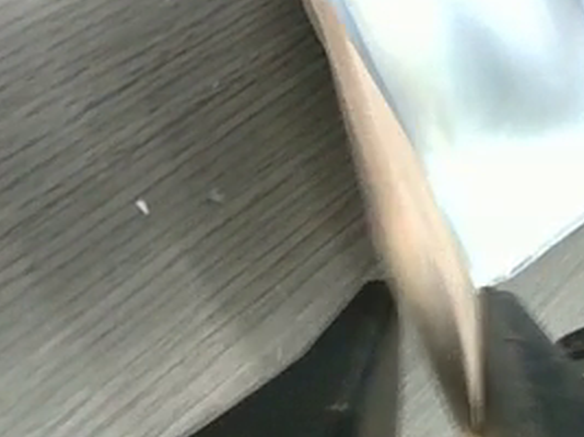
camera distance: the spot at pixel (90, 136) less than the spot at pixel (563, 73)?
Yes.

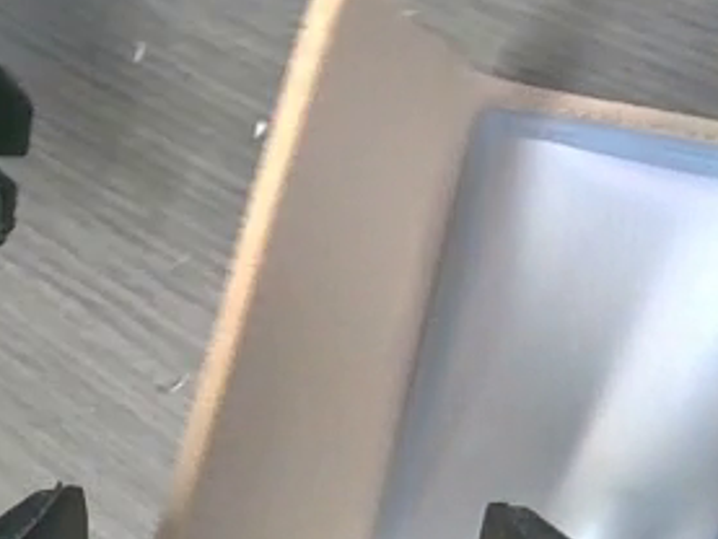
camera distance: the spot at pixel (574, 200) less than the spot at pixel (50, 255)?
Yes.

